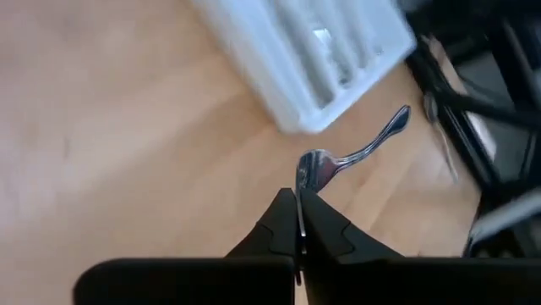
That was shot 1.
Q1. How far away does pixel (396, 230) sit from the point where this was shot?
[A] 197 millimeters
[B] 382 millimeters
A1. B

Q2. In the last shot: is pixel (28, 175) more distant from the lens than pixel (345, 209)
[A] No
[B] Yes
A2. A

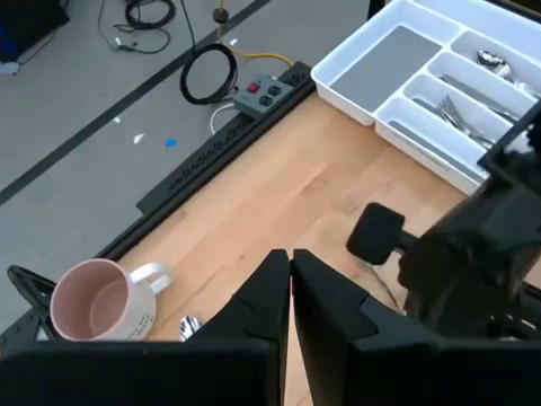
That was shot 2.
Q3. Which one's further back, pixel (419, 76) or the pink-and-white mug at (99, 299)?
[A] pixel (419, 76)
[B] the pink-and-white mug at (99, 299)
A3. A

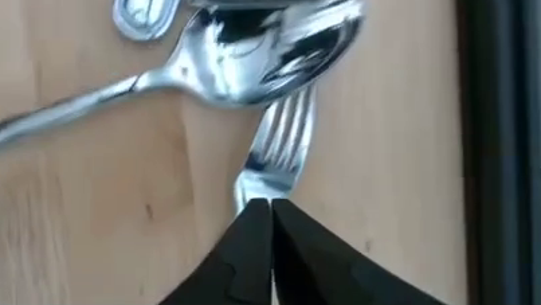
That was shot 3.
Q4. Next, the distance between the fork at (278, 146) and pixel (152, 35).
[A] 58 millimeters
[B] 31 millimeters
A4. A

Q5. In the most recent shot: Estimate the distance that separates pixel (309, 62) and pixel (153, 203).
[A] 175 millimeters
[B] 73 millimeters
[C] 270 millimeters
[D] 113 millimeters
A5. B

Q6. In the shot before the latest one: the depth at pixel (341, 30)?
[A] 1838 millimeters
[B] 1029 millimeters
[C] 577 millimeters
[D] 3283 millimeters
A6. A

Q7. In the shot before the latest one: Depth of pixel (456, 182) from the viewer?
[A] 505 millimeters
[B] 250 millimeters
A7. A

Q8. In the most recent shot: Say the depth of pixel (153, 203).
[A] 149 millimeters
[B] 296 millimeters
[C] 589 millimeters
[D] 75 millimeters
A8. A

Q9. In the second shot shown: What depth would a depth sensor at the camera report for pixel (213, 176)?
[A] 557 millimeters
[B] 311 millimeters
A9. A

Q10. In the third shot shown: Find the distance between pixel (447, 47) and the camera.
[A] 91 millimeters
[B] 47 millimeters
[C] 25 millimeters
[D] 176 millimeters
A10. D

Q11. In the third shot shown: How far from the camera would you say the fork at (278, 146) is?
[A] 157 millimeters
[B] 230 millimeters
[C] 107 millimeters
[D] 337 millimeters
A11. A

